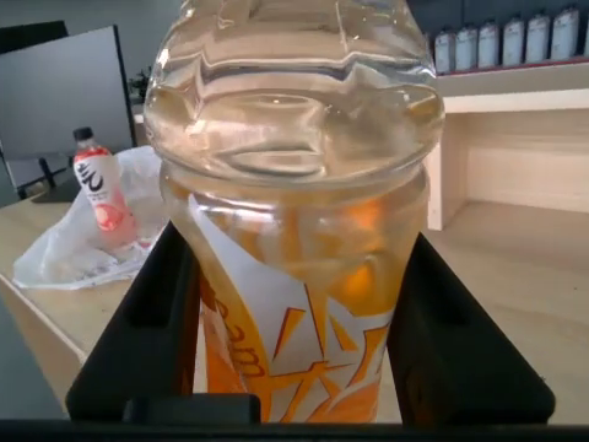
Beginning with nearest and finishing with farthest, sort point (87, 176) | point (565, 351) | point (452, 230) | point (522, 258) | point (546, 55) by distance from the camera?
point (565, 351) < point (522, 258) < point (452, 230) < point (87, 176) < point (546, 55)

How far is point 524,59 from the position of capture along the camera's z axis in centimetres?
173.9

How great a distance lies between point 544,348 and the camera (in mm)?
366

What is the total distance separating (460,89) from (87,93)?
93.7 cm

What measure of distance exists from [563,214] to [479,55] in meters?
1.518

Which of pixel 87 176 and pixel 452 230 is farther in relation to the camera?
pixel 87 176

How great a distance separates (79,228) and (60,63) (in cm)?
59.0

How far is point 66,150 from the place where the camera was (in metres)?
1.106

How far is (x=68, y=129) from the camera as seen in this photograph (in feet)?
3.576

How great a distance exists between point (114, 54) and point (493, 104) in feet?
2.829

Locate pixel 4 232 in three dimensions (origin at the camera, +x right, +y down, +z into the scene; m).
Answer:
(-0.725, 0.030, 0.933)

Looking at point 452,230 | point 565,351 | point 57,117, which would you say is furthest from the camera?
point 57,117

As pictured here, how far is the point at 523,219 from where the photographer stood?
55.4 centimetres

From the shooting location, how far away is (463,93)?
484 millimetres

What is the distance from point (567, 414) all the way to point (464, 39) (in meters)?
1.830

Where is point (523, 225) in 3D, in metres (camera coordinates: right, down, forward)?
(0.292, 0.006, 0.539)

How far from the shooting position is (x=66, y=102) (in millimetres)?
1069

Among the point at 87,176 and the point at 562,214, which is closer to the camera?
the point at 562,214

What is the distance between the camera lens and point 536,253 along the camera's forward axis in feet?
1.586

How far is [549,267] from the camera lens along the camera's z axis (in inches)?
18.10

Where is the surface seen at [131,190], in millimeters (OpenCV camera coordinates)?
(-332, -61, 791)

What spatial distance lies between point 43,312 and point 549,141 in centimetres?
72.3

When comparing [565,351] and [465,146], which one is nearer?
[565,351]
